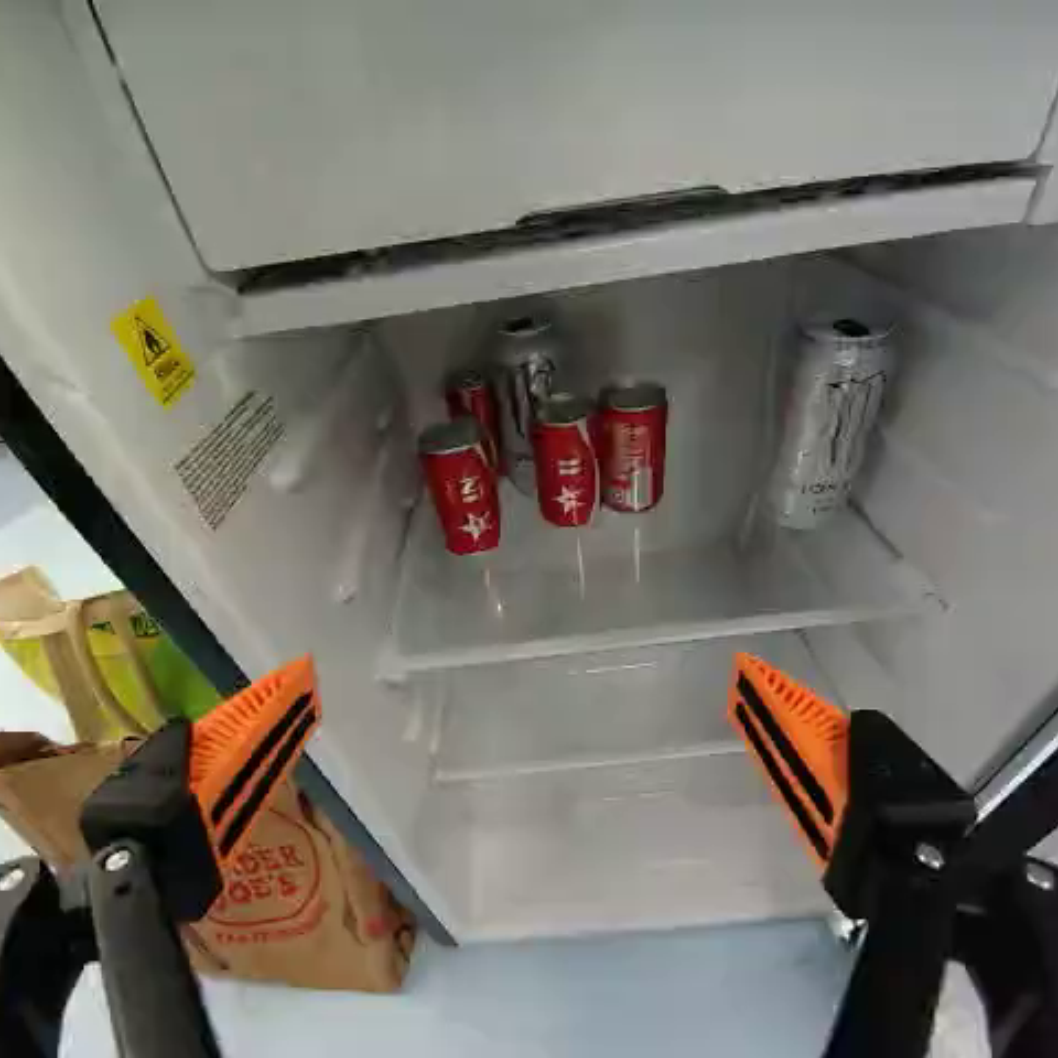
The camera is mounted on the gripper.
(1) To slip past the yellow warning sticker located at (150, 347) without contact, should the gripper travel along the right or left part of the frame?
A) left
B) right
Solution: B
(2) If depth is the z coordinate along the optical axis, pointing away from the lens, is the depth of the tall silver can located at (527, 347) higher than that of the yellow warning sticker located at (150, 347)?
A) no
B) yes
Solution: B
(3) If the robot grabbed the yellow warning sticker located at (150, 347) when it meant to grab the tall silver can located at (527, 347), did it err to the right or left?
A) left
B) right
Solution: A
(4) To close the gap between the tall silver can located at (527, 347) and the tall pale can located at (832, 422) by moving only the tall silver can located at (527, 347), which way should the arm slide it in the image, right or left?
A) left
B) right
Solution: B
